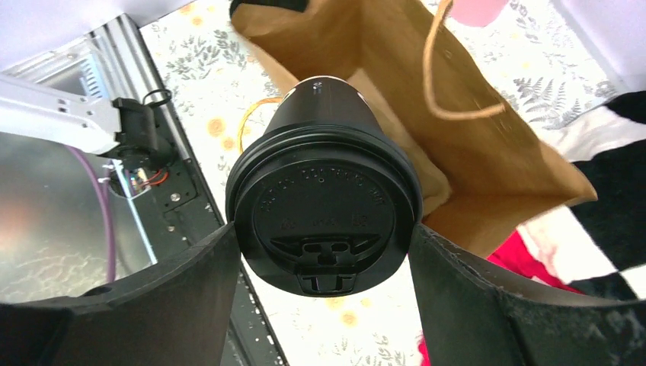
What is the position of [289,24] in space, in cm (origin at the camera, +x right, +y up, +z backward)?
(-3.2, 14.2, -28.8)

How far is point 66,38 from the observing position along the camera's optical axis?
63.6 centimetres

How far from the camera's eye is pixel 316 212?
13.6 centimetres

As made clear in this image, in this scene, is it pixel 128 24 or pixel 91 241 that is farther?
pixel 128 24

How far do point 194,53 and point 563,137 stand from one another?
665 mm

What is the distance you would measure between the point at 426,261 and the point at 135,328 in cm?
9.1

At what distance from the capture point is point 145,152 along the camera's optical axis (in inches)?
18.71

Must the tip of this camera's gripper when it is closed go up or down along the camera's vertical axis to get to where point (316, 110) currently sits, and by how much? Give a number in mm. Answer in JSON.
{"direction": "up", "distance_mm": 56}

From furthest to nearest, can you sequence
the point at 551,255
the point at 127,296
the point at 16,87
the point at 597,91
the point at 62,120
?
the point at 597,91 → the point at 551,255 → the point at 62,120 → the point at 16,87 → the point at 127,296

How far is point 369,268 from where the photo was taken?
0.479 ft

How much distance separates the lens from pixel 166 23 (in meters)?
0.64

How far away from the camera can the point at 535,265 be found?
50.2cm

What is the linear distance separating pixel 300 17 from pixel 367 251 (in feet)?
0.76

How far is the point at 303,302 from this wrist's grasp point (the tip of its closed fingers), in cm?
41.9

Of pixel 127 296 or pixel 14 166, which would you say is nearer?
pixel 127 296

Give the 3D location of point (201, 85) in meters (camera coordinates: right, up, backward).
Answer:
(-0.231, 0.189, -0.609)

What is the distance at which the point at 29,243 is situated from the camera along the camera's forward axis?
0.58 m

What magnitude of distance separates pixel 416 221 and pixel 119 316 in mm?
111

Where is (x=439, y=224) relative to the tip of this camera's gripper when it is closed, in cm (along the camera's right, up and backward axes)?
(13.8, -2.7, -25.0)

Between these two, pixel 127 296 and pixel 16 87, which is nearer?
pixel 127 296

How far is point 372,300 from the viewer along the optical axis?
1.725 feet

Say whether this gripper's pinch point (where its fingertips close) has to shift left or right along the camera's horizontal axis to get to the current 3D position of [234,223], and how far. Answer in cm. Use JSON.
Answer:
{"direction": "left", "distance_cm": 3.7}

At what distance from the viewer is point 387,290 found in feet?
1.73

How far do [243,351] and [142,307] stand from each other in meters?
0.52

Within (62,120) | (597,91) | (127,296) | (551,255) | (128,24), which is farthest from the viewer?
(128,24)

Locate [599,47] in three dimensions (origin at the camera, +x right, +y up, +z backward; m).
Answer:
(0.482, 0.245, -0.573)

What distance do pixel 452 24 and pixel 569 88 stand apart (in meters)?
0.23
